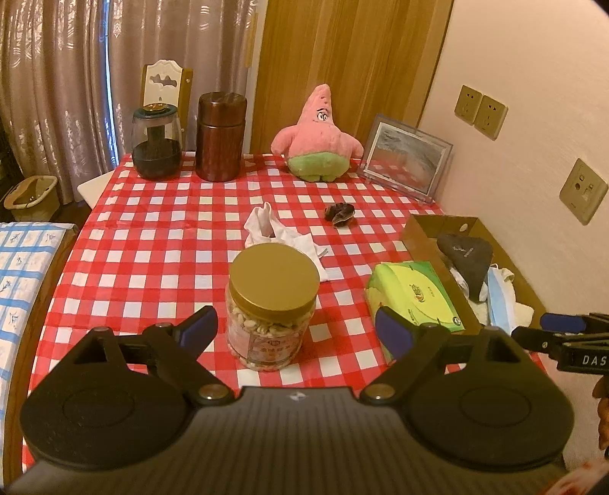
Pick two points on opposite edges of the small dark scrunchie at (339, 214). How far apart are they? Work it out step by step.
Physical size ≈ 5.4 cm
Edge pixels: (331, 222), (348, 203)
Apparent size = √((348 − 331)² + (222 − 203)²) = 25 px
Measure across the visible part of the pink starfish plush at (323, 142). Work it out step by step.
Physical size ≈ 17.7 cm
Edge pixels: (299, 118), (349, 168)
Apparent size = √((349 − 299)² + (168 − 118)²) = 71 px
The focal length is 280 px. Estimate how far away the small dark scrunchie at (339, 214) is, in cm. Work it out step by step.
Depth = focal length × physical size ÷ apparent size = 280 × 5.4 ÷ 25 = 60.5 cm
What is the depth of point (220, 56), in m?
1.202
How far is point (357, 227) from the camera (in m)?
0.586
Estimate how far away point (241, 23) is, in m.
1.128
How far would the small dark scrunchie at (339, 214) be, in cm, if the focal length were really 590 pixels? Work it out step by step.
Depth = focal length × physical size ÷ apparent size = 590 × 5.4 ÷ 25 = 127.4 cm
